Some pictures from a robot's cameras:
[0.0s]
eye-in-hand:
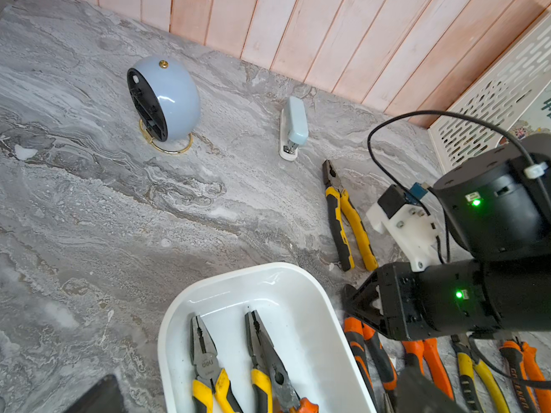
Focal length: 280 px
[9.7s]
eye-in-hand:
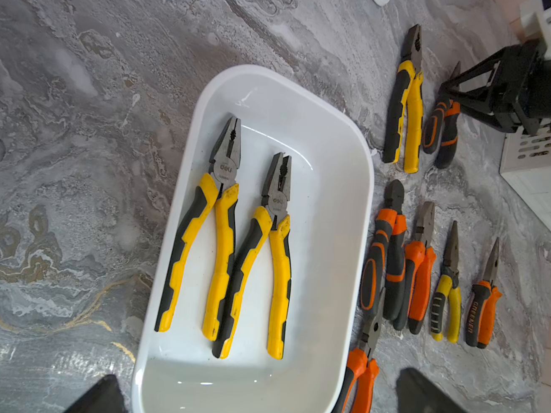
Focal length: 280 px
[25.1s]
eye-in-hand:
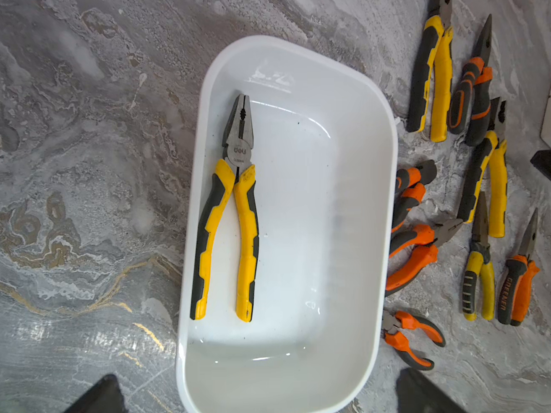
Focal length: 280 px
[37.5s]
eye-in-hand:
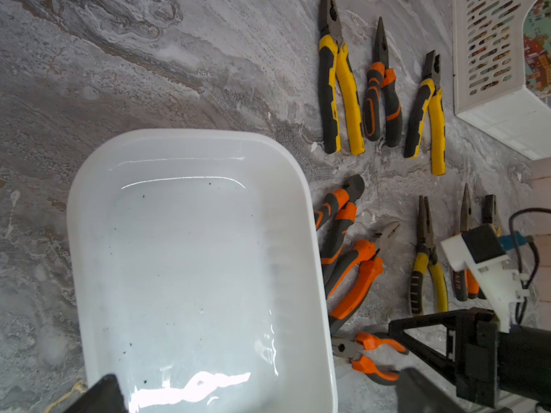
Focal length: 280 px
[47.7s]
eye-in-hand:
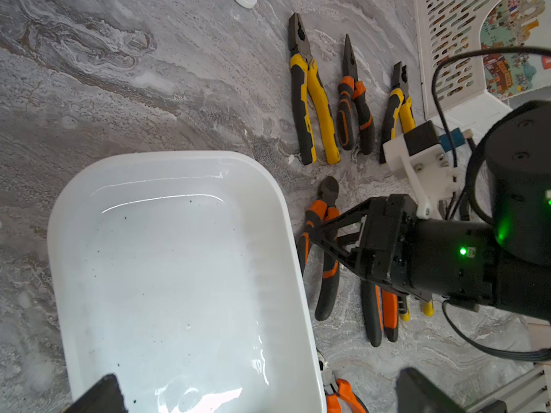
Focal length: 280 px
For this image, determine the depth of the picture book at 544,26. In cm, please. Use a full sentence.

Judging by eye, the picture book at 544,26 is 43.3 cm from the camera.

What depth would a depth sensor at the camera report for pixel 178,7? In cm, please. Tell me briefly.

Pixel 178,7 lies at roughly 28.3 cm from the camera.

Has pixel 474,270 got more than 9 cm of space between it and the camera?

Yes.

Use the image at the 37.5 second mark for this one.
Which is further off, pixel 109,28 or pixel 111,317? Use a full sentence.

From the camera's viewpoint, the farther of pixel 109,28 and pixel 111,317 is pixel 109,28.

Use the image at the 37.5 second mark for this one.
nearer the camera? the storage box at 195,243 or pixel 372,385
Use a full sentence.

From the camera's viewpoint, the closer of the storage box at 195,243 and pixel 372,385 is the storage box at 195,243.

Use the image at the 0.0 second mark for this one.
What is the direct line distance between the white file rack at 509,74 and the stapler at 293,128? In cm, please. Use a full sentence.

Measured point to point, the white file rack at 509,74 and the stapler at 293,128 are 39.2 cm apart.

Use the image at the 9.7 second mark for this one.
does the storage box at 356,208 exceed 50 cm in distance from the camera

No.

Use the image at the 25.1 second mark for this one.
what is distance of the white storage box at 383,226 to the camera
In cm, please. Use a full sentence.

The white storage box at 383,226 is at a depth of 23.2 cm.

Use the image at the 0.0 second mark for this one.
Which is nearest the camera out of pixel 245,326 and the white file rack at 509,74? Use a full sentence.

Comparing how far pixel 245,326 and the white file rack at 509,74 are from the camera, the nearer is pixel 245,326.

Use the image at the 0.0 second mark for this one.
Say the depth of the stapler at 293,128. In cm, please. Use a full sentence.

The camera is separated from the stapler at 293,128 by 41.6 cm.

